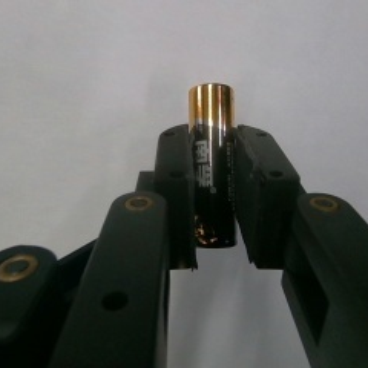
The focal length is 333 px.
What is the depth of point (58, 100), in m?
0.136
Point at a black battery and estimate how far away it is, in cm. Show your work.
Pixel: (212, 164)
Edge pixels: (211, 83), (211, 247)
Size in pixels = 247 - 83 = 164 px
True size ≈ 5.4 cm
Distance = focal length · true size / size in pixels = 333 · 5.4 / 164 = 11.0 cm
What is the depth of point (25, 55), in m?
0.138
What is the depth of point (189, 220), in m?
0.088
